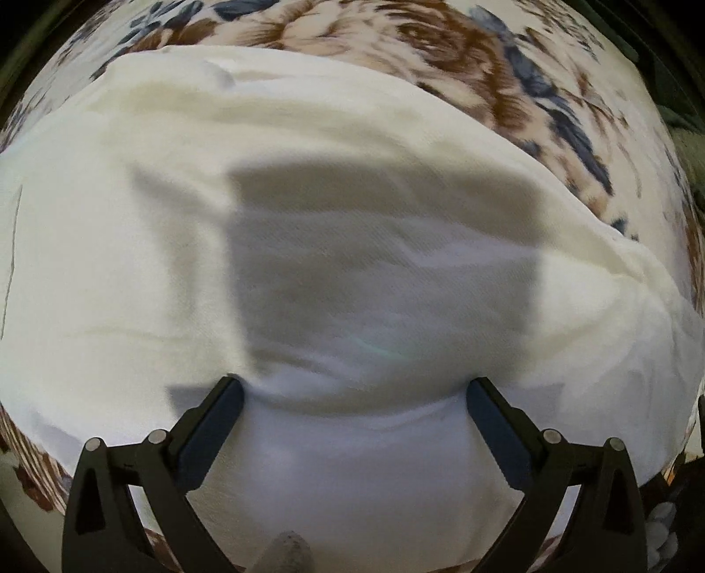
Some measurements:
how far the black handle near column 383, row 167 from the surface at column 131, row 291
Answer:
Can't see any black handle
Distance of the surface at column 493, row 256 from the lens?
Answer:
4 inches
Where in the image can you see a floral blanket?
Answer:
column 507, row 93
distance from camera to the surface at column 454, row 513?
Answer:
4 inches
